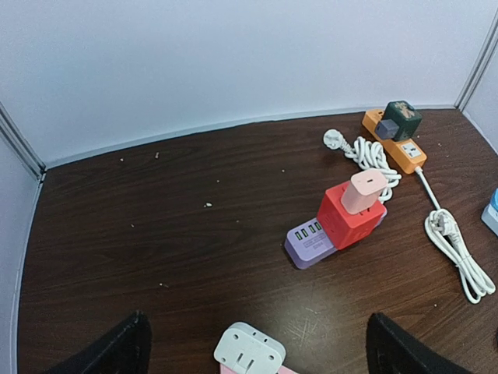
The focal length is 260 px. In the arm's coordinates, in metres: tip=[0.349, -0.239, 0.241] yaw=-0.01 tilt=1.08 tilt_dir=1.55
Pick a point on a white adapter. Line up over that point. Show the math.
White adapter: at (244, 350)
Spot straight below the gripper: (255, 351)
Error right in the picture ≈ -0.011 m
Error up in the picture ≈ 0.002 m
Picture right, in the arm's axes = (cos(yaw), sin(yaw)) = (cos(-0.01), sin(-0.01)) = (1.000, -0.010)
Picture up, in the arm's axes = (-sin(yaw), cos(yaw)) = (0.010, 1.000)
Move = error right × picture right + error up × picture up = -0.011 × (1.000, -0.010) + 0.002 × (0.010, 1.000) = (-0.011, 0.002) m
New position = tip + move = (0.349, -0.239) + (-0.011, 0.002) = (0.338, -0.237) m
Distance to move = √((-0.011)² + 0.002²) = 0.011 m
Lined up before moving (within 0.02 m)? 0.011 < 0.02, so yes
